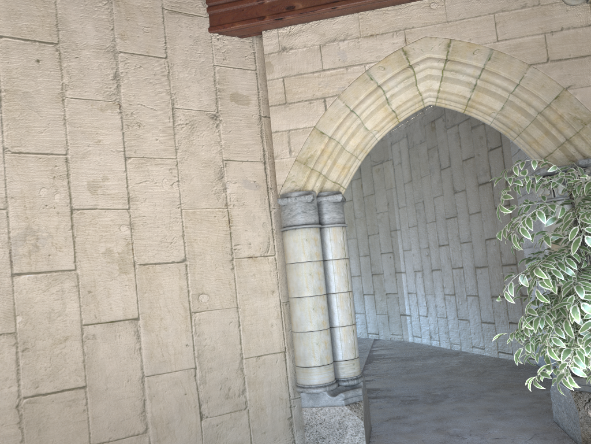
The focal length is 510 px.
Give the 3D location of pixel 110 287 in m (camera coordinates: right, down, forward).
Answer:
(-1.10, 0.25, 3.05)

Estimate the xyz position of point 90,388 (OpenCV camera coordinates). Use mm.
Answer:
(-1177, 817, 2941)

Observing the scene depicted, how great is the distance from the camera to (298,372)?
3.45 m

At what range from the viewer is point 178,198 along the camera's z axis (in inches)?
131

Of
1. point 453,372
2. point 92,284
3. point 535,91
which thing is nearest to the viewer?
point 92,284

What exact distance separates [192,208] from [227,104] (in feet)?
2.61

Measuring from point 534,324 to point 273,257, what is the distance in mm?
1932

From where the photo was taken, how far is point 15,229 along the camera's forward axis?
2.83 meters

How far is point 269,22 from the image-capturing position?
11.4 feet

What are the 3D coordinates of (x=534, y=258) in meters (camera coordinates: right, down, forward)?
(1.13, 0.06, 2.43)

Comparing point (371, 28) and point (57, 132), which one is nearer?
point (57, 132)

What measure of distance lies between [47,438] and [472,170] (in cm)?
536

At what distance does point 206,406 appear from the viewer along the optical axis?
3.27m

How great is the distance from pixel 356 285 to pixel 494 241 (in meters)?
3.50

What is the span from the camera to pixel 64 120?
3.02 m

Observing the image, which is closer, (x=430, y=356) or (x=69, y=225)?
(x=69, y=225)

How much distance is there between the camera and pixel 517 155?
5.38m

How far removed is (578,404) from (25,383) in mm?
3199

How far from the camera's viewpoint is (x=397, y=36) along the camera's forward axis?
342 cm

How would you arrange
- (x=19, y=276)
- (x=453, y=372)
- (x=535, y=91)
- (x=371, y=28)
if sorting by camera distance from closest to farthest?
(x=19, y=276) < (x=535, y=91) < (x=371, y=28) < (x=453, y=372)

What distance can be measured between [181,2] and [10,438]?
9.43 feet

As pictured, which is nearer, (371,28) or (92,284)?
(92,284)

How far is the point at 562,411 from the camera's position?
3388mm
